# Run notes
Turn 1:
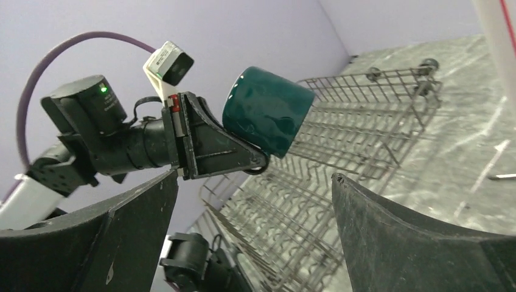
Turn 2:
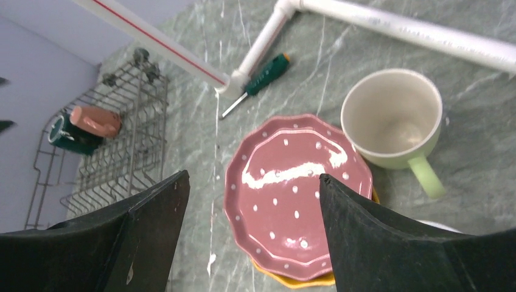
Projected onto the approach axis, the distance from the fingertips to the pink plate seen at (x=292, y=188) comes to 4 inches.
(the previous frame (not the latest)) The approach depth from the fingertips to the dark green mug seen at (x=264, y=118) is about 5 inches.
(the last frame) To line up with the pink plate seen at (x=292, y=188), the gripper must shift right.
